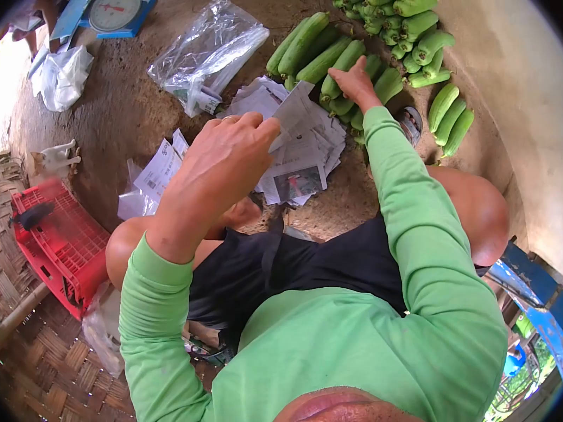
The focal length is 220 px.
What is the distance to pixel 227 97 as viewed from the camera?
22.85 inches

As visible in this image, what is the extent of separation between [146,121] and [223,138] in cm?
61.6

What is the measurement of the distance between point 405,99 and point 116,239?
0.819 metres

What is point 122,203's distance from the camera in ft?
2.258

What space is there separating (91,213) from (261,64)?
1017 millimetres

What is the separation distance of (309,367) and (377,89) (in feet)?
2.079

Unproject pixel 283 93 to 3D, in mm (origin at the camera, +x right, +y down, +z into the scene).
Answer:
(5, -331, 544)

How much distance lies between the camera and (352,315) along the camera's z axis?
0.831ft

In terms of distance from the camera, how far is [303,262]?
1.409 ft

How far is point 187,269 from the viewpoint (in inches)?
8.66

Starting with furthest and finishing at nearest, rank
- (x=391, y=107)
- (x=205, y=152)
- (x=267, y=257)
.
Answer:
(x=391, y=107) > (x=267, y=257) > (x=205, y=152)

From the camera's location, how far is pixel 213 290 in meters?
0.319

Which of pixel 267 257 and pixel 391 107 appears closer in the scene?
pixel 267 257

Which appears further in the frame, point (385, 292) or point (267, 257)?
point (267, 257)

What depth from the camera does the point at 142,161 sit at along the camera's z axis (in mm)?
651

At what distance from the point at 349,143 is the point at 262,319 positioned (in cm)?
54.7

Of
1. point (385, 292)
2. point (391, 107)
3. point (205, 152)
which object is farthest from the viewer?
point (391, 107)

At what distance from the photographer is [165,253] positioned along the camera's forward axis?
0.188 m

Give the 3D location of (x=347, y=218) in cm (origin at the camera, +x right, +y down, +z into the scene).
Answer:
(22.8, 2.7, 72.5)

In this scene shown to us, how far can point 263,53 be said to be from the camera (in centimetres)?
52.1

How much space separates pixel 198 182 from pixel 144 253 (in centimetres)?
9.7

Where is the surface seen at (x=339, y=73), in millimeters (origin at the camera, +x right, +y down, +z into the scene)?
(134, -316, 412)
